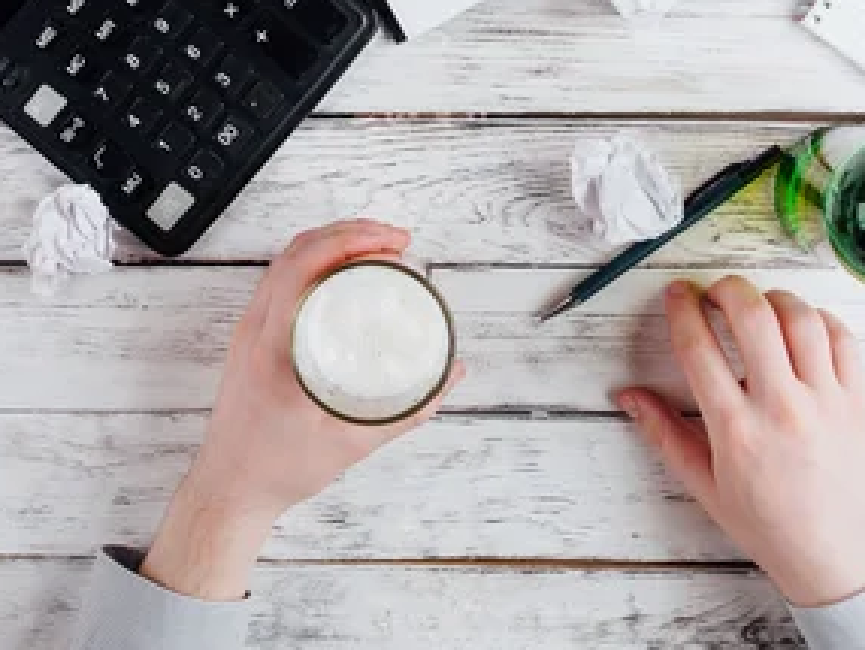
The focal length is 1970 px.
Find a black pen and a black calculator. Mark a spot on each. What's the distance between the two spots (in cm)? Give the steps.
Black pen: pixel (688, 222), depth ≈ 92.5 cm
Black calculator: pixel (116, 4), depth ≈ 91.1 cm
Difference in the image plane ≈ 28.4 cm
Depth difference = 92.5 - 91.1 = 1.4 cm
Distance = sqrt(difference in the image plane^2 + depth difference^2) = sqrt(28.4^2 + 1.4^2) = 28.4 cm
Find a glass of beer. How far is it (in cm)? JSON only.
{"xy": [373, 343], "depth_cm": 83.6}
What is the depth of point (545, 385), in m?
0.950
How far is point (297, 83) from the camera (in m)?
0.917
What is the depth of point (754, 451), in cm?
89.7
